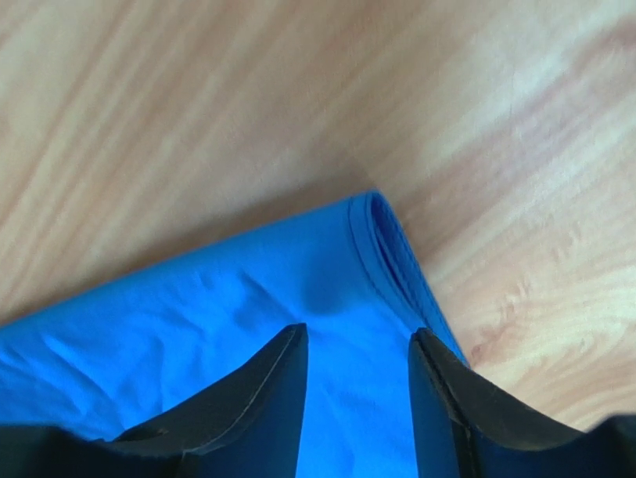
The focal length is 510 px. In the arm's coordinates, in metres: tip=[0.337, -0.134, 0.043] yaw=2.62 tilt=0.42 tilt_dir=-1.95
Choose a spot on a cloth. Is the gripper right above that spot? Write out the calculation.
Cloth: pixel (84, 369)
Spot straight below the gripper: (361, 298)
Offset right in the image ≈ -0.111 m
Offset up in the image ≈ -0.037 m
Image right, in the arm's axes = (cos(yaw), sin(yaw)) = (cos(2.62), sin(2.62)) = (-0.867, 0.498)
Image up, in the arm's axes = (-sin(yaw), cos(yaw)) = (-0.498, -0.867)
Move = offset right · image right + offset up · image up = -0.111 · (-0.867, 0.498) + (-0.037) · (-0.498, -0.867) = (0.115, -0.023) m
Target = tip + move = (0.337, -0.134) + (0.115, -0.023) = (0.452, -0.157) m
Distance to move = √(0.115² + (-0.023)²) = 0.117 m
Lined up (within 0.02 m)? 0.117 ≥ 0.02, so no
